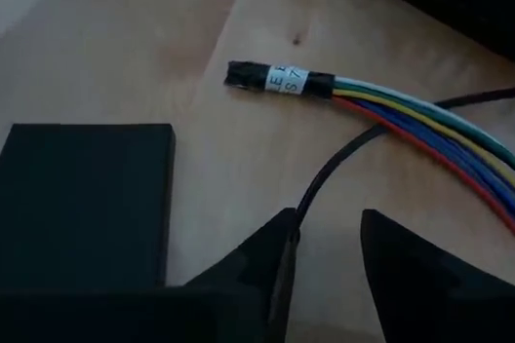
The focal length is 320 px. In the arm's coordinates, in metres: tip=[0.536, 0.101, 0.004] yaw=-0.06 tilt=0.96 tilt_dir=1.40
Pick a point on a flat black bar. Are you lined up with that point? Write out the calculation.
Flat black bar: pixel (75, 201)
Spot straight below the gripper: (323, 227)
Error right in the picture ≈ -0.083 m
Error up in the picture ≈ 0.001 m
Picture right, in the arm's axes = (cos(yaw), sin(yaw)) = (cos(-0.06), sin(-0.06)) = (0.998, -0.060)
Picture up, in the arm's axes = (-sin(yaw), cos(yaw)) = (0.060, 0.998)
Move = error right * picture right + error up * picture up = -0.083 * (0.998, -0.060) + 0.001 * (0.060, 0.998) = (-0.083, 0.006) m
Goal = tip + move = (0.536, 0.101) + (-0.083, 0.006) = (0.453, 0.107) m
Distance to move = sqrt((-0.083)^2 + 0.006^2) = 0.083 m
Lined up (within 0.02 m)? 0.083 >= 0.02, so no
